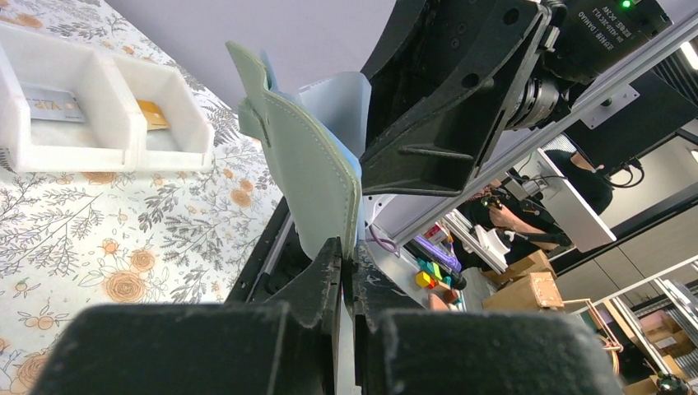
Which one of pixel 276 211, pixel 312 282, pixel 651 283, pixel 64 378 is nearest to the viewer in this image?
pixel 64 378

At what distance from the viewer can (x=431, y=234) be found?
108.9cm

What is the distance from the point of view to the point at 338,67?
29.59 inches

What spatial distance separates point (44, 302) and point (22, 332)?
1.19 inches

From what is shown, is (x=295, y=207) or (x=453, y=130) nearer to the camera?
(x=295, y=207)

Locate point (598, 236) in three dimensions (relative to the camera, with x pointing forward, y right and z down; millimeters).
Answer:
(920, 652, 93)

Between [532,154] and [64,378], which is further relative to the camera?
[532,154]

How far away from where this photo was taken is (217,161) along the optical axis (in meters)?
0.643

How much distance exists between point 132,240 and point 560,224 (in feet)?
3.486

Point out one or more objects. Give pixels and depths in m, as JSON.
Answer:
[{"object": "pale card", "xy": [53, 104], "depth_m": 0.462}]

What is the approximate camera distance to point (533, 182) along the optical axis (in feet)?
3.314

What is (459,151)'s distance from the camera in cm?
19.5

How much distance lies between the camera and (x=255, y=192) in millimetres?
667

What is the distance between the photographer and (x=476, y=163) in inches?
7.72

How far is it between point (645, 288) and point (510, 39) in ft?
15.349

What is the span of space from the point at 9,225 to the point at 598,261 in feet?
16.382

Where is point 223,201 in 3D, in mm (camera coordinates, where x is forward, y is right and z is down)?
(593, -213, 0)

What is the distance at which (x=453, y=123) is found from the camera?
18.7 cm
